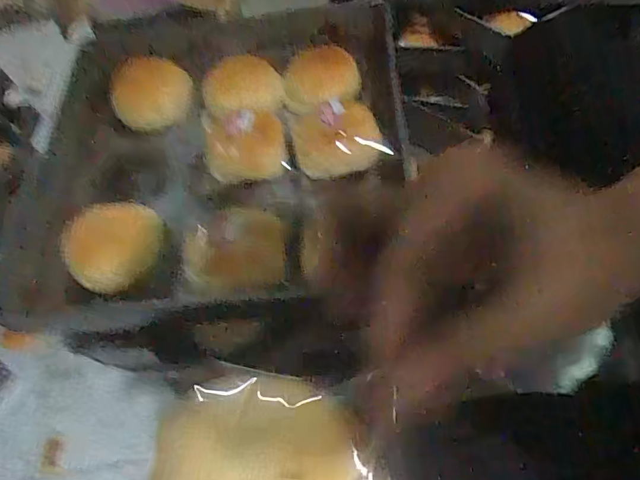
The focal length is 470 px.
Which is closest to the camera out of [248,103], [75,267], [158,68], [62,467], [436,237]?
[436,237]

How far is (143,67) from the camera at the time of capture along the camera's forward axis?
0.595m

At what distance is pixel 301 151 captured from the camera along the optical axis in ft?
1.681

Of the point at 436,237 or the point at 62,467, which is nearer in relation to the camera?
the point at 436,237

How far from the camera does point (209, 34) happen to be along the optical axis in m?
0.734

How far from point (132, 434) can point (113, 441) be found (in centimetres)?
3.3

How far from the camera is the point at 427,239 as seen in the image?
165mm

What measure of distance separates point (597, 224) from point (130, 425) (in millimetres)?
813

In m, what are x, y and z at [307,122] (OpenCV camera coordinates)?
(-0.014, -0.132, 0.530)

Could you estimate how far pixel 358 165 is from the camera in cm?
49.8

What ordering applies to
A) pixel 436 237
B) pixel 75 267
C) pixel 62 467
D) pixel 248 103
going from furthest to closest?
pixel 62 467 → pixel 248 103 → pixel 75 267 → pixel 436 237

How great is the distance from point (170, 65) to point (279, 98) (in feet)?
0.511

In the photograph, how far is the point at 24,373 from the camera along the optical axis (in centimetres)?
83.6

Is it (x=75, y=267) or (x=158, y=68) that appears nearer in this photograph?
(x=75, y=267)

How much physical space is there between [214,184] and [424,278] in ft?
1.287

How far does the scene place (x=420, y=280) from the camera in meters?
0.168

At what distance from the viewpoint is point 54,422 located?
79.8 centimetres

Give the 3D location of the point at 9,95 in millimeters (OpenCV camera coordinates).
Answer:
(-678, -316, 1038)

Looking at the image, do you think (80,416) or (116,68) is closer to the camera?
(116,68)

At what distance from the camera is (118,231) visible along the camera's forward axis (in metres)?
0.485

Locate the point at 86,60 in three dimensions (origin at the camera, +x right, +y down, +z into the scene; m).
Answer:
(-0.315, -0.242, 0.641)

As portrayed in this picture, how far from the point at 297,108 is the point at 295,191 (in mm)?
106

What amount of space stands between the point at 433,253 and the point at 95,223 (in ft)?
1.358
